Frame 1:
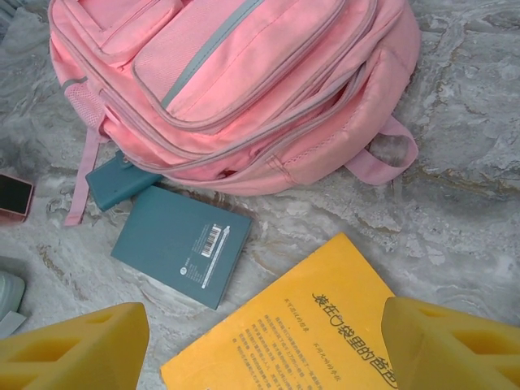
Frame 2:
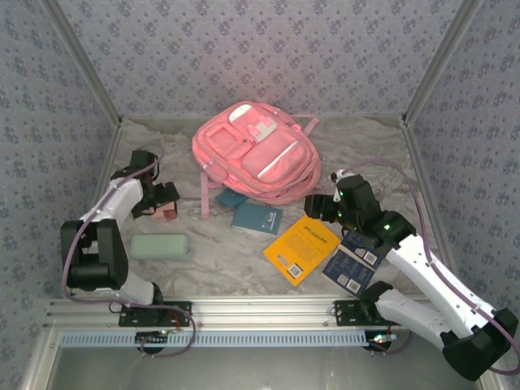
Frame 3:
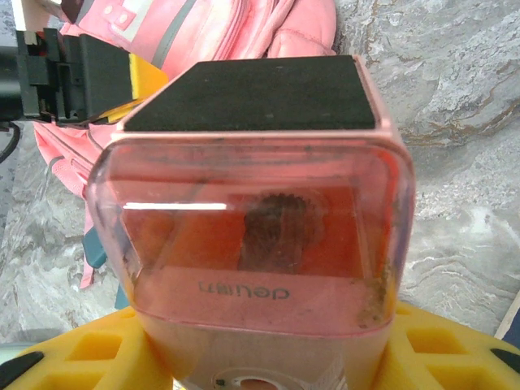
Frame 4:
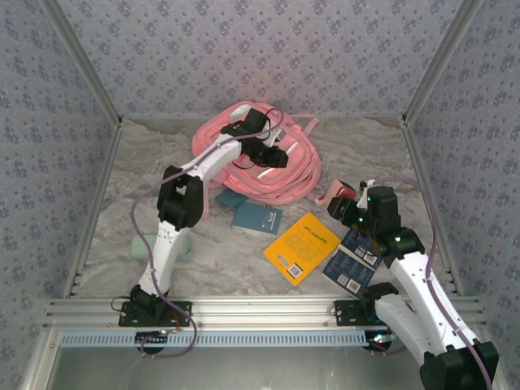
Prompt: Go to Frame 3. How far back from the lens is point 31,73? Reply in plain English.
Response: Measured from the camera, point 31,73 is 21.4 cm away.

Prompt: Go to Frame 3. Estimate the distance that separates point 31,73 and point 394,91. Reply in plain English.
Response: The 3D distance between point 31,73 and point 394,91 comes to 26.5 cm.

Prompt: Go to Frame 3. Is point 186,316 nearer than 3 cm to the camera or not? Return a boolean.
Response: False

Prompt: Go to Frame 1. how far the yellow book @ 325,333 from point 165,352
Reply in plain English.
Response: Going straight from the yellow book @ 325,333 to point 165,352 covers 16.4 cm.

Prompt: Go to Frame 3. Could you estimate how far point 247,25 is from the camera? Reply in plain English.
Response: Seen from the camera, point 247,25 lies at a depth of 26.9 cm.

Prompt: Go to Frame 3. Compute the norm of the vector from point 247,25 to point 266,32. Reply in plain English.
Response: The distance from point 247,25 to point 266,32 is 2.6 cm.

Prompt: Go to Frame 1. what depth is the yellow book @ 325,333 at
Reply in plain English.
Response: The estimated depth of the yellow book @ 325,333 from the camera is 25.3 cm.

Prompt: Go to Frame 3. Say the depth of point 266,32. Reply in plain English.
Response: The camera depth at point 266,32 is 25.3 cm.

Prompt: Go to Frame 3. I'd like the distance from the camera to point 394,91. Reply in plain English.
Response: Point 394,91 is at a depth of 25.1 cm.

